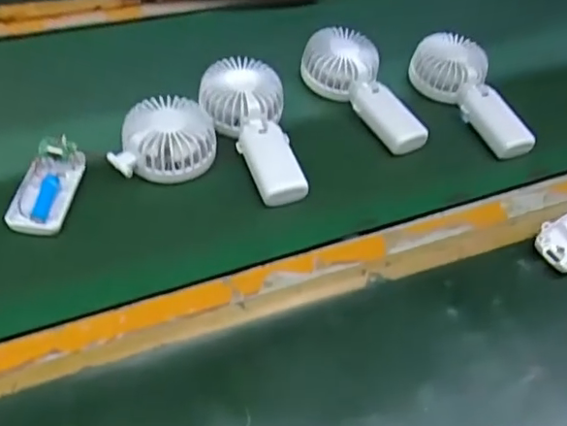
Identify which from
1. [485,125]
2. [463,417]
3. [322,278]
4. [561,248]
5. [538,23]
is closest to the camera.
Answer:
[463,417]

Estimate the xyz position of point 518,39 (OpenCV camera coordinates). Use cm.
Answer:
(33.1, -24.5, 80.1)

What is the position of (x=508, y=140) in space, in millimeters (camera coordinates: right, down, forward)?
(243, -78, 612)

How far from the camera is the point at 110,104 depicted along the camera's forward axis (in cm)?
66.1

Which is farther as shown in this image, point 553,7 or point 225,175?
point 553,7

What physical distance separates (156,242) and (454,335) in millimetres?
297

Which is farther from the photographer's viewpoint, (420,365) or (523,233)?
(523,233)

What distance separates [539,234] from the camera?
529 mm

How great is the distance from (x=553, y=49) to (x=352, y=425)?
62.6 centimetres

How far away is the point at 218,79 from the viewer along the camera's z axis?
0.60 meters

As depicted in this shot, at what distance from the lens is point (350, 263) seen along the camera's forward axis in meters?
0.50

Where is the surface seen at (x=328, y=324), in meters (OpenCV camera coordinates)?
(0.035, 0.088, 0.451)

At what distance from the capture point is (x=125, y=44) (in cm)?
70.8

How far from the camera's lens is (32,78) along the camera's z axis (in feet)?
2.11

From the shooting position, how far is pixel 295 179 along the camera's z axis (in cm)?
54.2

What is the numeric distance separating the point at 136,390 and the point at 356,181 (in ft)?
1.00

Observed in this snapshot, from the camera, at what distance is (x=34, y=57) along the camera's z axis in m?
0.66

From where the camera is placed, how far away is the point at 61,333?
1.418 feet

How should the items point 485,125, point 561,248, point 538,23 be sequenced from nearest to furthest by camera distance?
point 561,248
point 485,125
point 538,23

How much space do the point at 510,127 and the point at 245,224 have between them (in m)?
0.31

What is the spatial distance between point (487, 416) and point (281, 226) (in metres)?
0.26

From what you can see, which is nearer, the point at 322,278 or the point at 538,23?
the point at 322,278

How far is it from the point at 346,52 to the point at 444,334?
344 millimetres
